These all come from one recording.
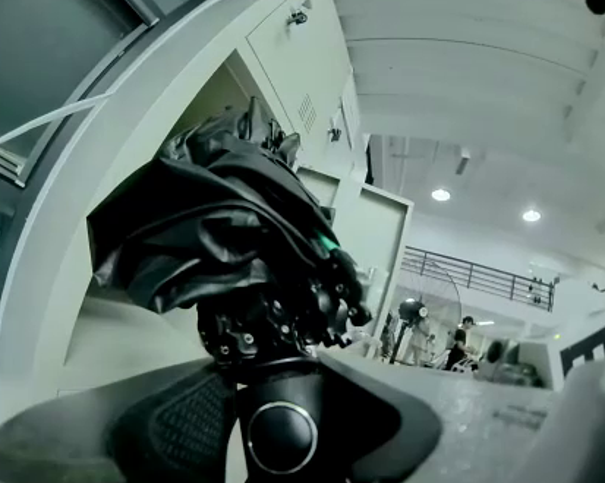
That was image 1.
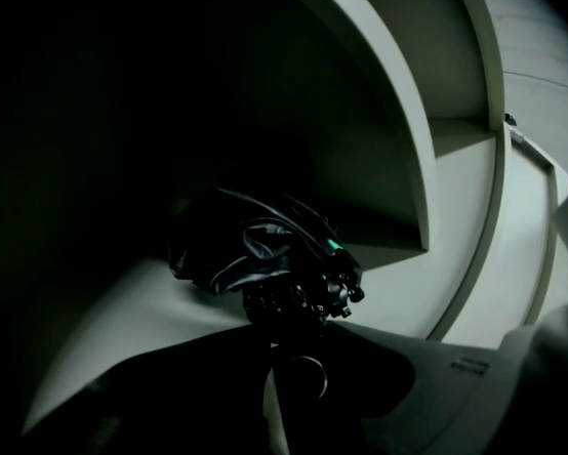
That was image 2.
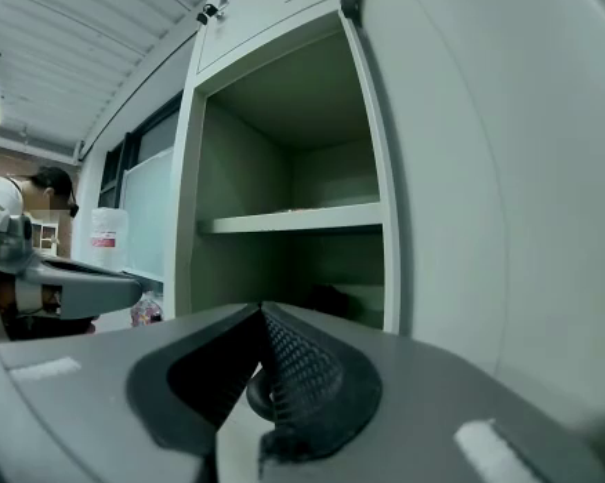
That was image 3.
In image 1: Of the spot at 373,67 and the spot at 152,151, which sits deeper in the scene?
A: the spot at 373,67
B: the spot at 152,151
A: the spot at 373,67
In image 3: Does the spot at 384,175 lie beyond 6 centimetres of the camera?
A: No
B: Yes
B: Yes
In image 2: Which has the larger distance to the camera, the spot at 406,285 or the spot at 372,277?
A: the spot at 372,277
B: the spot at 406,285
A: the spot at 372,277
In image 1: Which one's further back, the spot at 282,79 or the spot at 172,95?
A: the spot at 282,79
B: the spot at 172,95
A: the spot at 282,79
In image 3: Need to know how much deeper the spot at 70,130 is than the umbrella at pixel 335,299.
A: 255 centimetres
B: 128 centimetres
B: 128 centimetres
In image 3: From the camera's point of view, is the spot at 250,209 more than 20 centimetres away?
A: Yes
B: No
A: Yes
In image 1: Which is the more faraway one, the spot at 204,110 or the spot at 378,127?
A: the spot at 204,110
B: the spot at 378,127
B: the spot at 378,127
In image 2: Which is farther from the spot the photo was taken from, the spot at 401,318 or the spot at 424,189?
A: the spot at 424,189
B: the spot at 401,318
B: the spot at 401,318
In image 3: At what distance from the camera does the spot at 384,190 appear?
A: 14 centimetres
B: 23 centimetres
A: 14 centimetres
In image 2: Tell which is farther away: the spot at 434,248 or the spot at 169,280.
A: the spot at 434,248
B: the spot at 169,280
B: the spot at 169,280
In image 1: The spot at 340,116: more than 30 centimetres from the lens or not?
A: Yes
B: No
A: Yes
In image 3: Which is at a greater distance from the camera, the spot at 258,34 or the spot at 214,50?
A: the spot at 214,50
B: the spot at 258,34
A: the spot at 214,50
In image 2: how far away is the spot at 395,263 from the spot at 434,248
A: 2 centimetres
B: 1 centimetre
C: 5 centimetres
C: 5 centimetres
